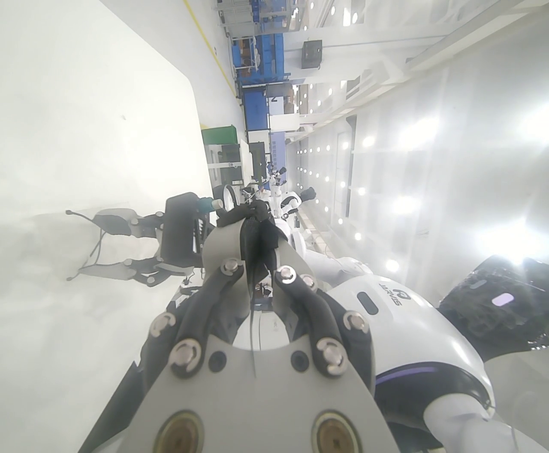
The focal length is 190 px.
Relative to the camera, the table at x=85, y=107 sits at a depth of 12 inches.
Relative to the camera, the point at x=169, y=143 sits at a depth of 21 inches.
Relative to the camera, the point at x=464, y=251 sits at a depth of 138 inches.
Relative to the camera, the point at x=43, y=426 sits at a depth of 8 inches.
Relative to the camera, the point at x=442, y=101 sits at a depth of 147 inches.
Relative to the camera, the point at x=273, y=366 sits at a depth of 2 inches.
